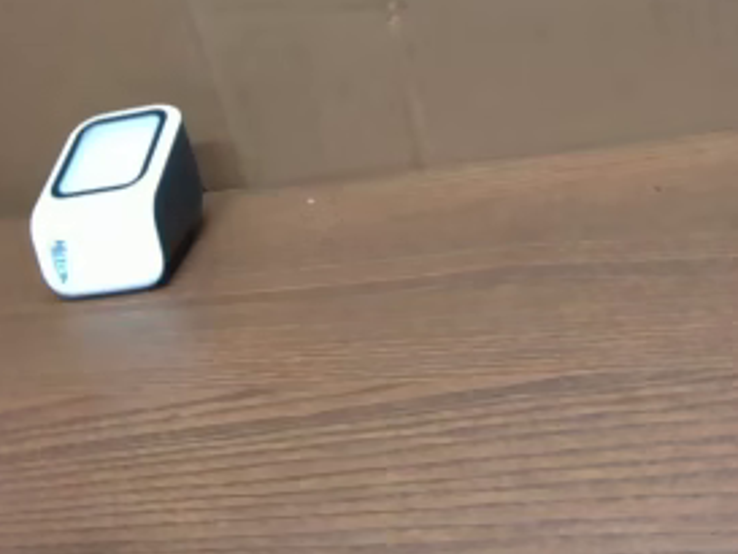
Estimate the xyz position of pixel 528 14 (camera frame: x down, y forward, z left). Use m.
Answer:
(-0.177, 0.579, -0.108)

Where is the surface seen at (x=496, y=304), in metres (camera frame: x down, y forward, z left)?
(0.014, 0.474, -0.068)

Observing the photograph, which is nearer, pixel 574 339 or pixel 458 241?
pixel 574 339

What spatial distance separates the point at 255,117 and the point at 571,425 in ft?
1.284

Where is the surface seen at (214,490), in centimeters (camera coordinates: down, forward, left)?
(9.4, 39.9, 6.8)

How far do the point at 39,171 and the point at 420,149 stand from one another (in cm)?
34.4

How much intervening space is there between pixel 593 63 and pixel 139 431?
375 millimetres

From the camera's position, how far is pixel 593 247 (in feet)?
1.641

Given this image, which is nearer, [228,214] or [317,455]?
[317,455]

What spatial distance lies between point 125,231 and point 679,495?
1.229 ft

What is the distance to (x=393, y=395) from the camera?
0.428 meters

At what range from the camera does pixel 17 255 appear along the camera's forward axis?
692 mm

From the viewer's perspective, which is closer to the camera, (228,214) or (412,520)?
(412,520)

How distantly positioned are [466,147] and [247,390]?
10.83 inches

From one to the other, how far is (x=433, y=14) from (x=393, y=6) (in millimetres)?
29

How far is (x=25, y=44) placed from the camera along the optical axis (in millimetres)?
695

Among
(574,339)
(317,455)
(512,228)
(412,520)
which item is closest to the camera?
(412,520)

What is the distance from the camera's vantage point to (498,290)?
48.4cm

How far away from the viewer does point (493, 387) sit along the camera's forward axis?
41.4 cm

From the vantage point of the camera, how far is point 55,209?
576 mm

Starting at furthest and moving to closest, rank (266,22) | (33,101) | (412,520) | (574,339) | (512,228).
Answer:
(33,101), (266,22), (512,228), (574,339), (412,520)

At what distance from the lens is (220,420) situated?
1.456 ft

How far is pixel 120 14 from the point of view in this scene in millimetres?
658
